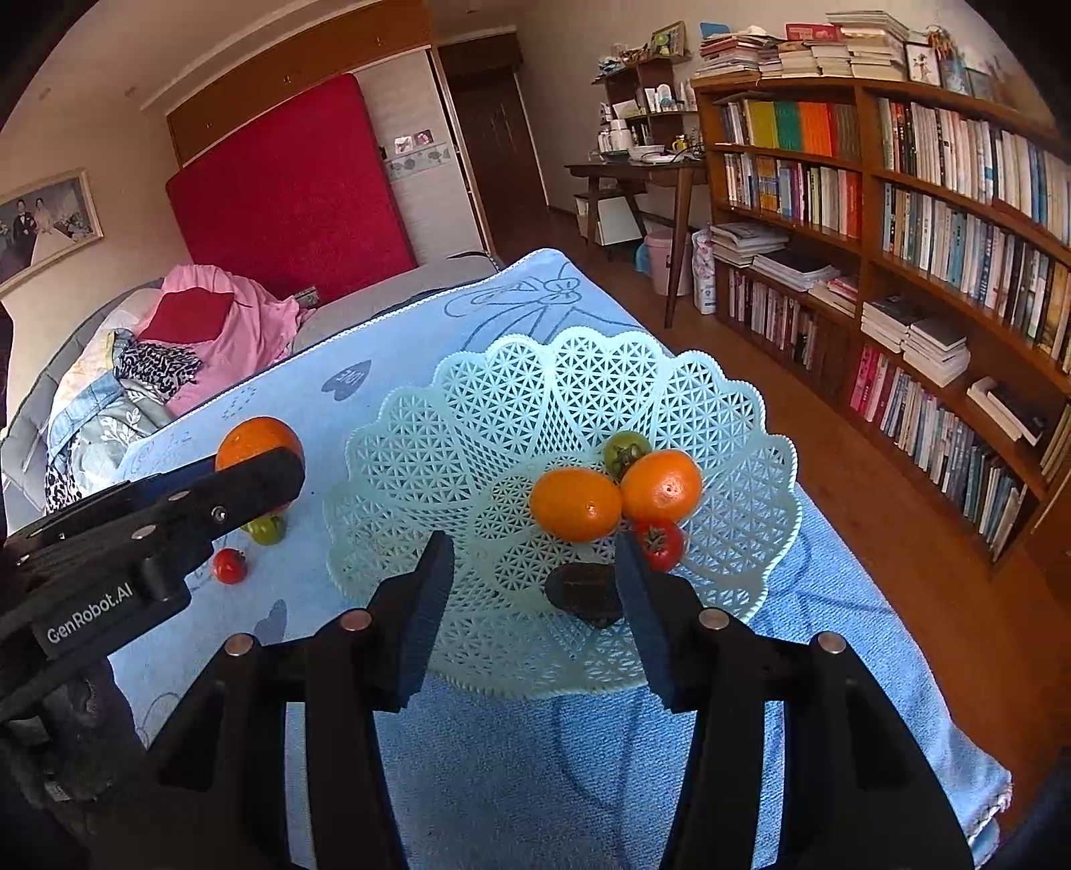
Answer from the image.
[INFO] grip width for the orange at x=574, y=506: 4 cm
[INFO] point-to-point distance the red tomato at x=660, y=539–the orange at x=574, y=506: 4 cm
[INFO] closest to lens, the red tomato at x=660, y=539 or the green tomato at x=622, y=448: the red tomato
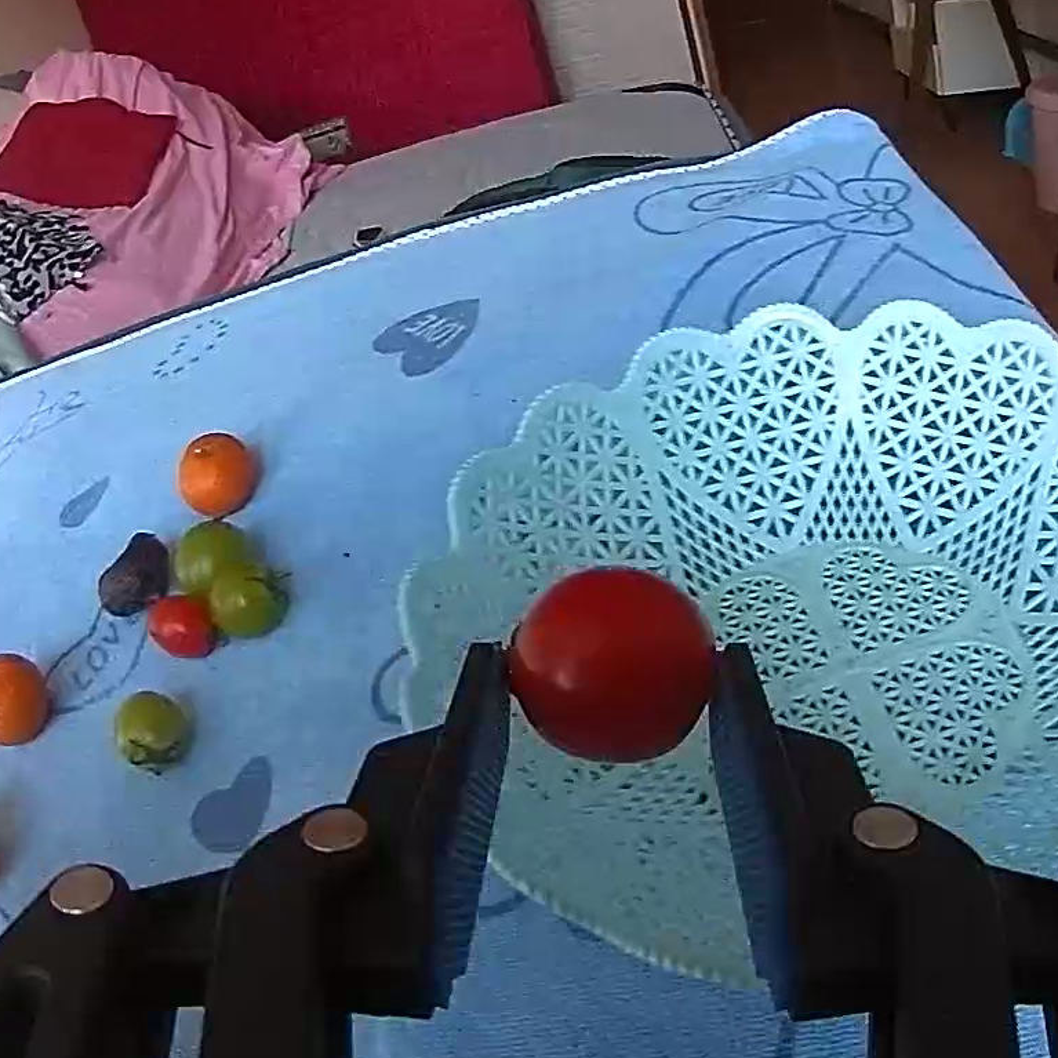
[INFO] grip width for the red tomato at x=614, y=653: 3 cm
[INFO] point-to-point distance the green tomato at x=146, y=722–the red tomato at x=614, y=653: 22 cm
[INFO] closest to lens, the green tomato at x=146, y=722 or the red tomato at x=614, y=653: the red tomato
